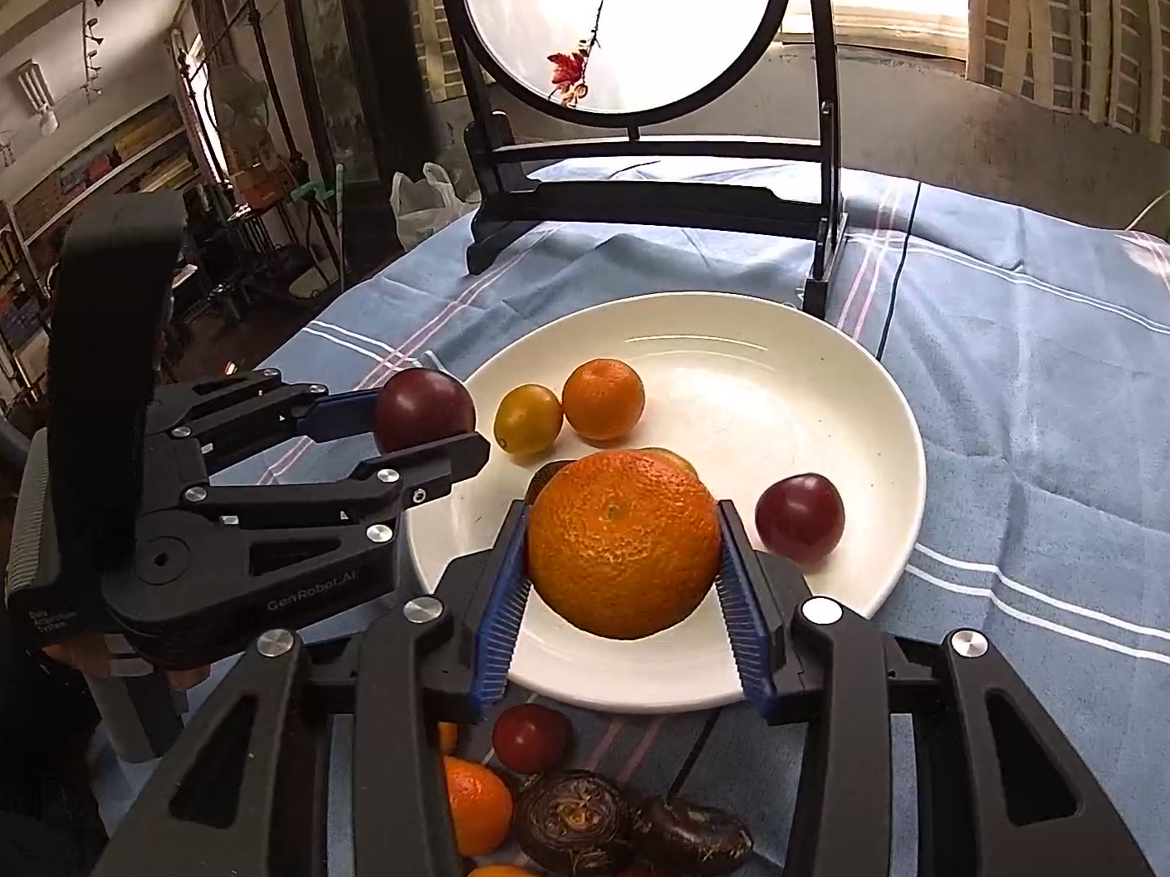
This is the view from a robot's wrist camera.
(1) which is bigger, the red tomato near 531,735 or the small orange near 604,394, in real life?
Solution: small orange
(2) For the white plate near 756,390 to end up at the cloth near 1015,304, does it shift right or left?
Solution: right
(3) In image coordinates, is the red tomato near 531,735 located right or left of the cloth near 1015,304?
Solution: left
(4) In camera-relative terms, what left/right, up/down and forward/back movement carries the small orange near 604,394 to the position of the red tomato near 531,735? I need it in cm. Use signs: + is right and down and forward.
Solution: (-2.4, +12.4, -11.0)
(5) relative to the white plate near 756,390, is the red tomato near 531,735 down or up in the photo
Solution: down
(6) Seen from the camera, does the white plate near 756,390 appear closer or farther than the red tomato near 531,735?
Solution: farther
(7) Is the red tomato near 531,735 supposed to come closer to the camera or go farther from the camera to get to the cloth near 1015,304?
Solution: farther
